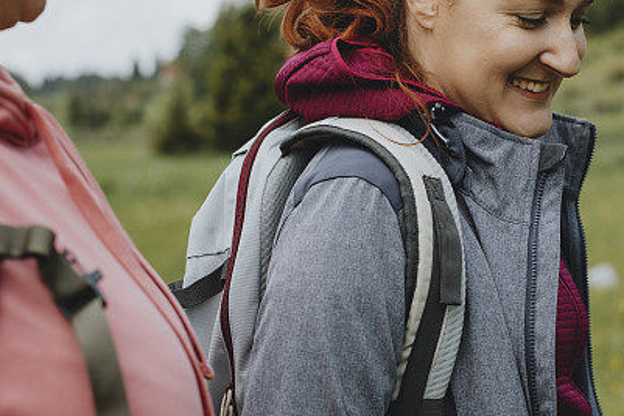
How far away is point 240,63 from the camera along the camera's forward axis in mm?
34186

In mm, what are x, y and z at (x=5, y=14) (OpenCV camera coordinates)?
(-370, -235, 1222)

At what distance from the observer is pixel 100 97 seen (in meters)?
53.8

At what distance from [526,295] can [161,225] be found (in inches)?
484

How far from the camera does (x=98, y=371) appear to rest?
1.05 m

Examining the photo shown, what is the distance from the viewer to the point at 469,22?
6.36 ft

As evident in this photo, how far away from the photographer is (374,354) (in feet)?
5.25

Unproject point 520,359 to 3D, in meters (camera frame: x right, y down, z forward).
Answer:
(0.38, 0.27, 1.74)

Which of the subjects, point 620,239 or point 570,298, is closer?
point 570,298

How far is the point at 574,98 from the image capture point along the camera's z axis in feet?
130

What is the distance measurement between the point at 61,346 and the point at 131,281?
0.21m

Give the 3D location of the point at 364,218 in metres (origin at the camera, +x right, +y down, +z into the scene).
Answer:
(0.09, 0.02, 1.64)

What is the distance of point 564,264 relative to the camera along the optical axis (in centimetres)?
198

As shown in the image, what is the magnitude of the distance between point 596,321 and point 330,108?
6264mm

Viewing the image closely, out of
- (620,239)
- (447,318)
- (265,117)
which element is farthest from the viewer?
(265,117)

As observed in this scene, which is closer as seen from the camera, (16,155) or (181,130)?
(16,155)

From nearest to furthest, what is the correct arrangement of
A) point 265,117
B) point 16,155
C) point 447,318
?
point 16,155
point 447,318
point 265,117

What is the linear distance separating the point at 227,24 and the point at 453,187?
112 feet

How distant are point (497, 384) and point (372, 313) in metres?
0.28

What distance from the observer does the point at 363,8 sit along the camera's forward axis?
2116 mm

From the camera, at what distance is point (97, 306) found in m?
1.08

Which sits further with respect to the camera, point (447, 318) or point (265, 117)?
point (265, 117)

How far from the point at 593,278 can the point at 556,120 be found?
7331 mm
